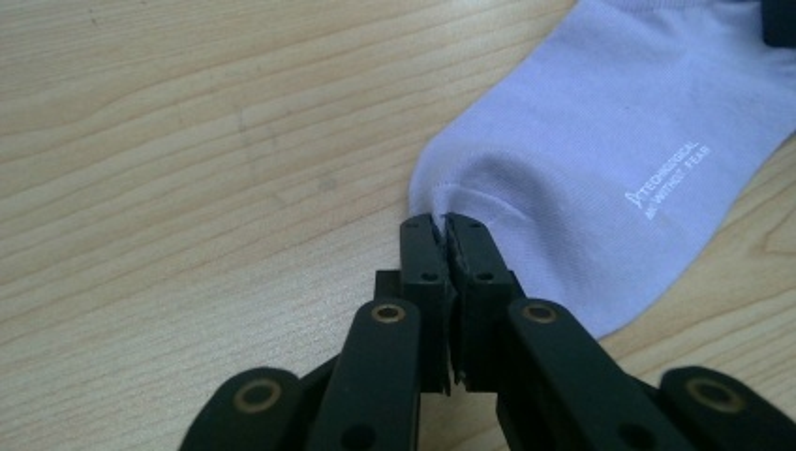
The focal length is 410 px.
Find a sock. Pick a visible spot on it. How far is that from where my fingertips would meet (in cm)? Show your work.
Where the fingertips would meet: at (433, 252), depth: about 11.4 cm
Sock: at (601, 156), depth: about 12.8 cm
Ahead = object depth - fingertip depth = 12.8 - 11.4 = 1.4 cm
Right of the fingertips: about 5.5 cm
Down from the fingertips: about -2.9 cm
Distance = sqrt(ahead^2 + right^2 + down^2) = sqrt(1.4^2 + 5.5^2 + (-2.9)^2) = 6.4 cm
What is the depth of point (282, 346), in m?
0.109
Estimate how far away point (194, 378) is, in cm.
10.5
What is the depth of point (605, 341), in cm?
10.2
